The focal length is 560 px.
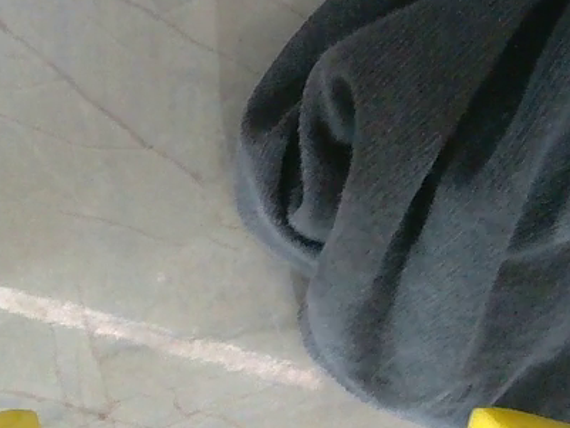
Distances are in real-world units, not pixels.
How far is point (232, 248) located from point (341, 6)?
0.060 metres

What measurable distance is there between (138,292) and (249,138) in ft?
0.159

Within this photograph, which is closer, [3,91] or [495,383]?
[3,91]

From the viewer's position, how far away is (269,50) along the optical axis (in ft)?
0.401

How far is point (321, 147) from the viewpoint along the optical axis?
106mm

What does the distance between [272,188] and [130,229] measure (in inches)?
1.45

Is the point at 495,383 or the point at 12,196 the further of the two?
the point at 495,383

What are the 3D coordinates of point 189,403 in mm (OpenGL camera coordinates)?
(-26, -51, -146)

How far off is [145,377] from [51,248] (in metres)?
0.042

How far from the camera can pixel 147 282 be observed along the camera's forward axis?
132 millimetres

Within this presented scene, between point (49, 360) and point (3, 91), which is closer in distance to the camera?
point (3, 91)

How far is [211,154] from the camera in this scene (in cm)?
12.6

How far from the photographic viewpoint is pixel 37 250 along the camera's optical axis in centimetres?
12.2

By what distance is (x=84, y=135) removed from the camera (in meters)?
0.117

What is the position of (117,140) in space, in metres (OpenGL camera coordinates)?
(-0.036, 0.016, -0.119)

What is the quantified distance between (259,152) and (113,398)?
3.04 inches

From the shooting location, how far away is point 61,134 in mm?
116

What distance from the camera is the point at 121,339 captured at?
5.31 inches

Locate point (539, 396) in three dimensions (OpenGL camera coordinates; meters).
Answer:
(0.068, -0.049, -0.151)

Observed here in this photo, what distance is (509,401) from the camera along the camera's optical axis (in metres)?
0.148

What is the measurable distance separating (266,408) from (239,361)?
0.018 meters
